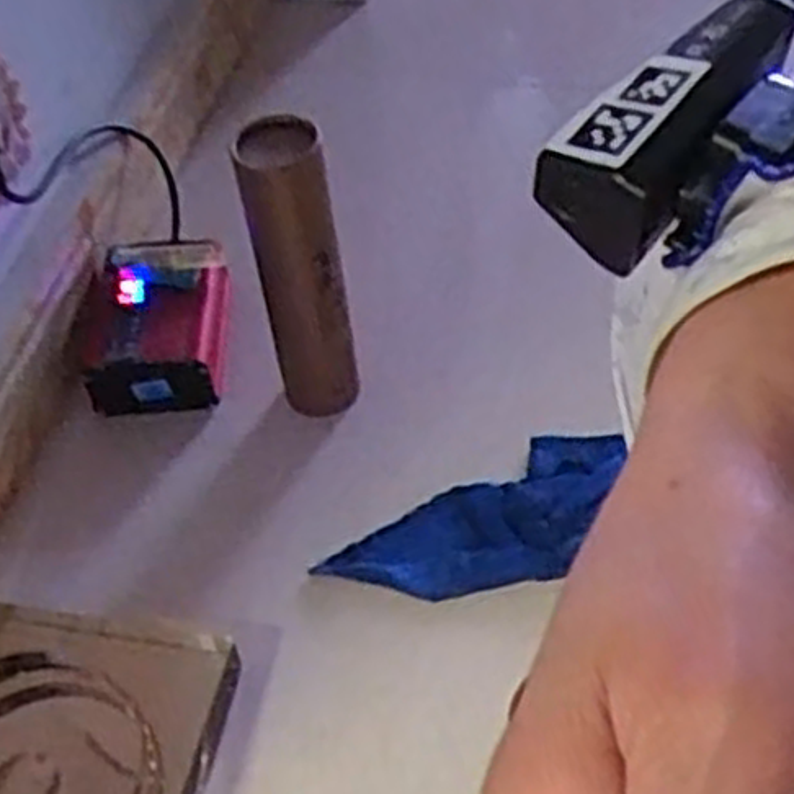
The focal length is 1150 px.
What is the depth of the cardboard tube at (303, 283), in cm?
77.2
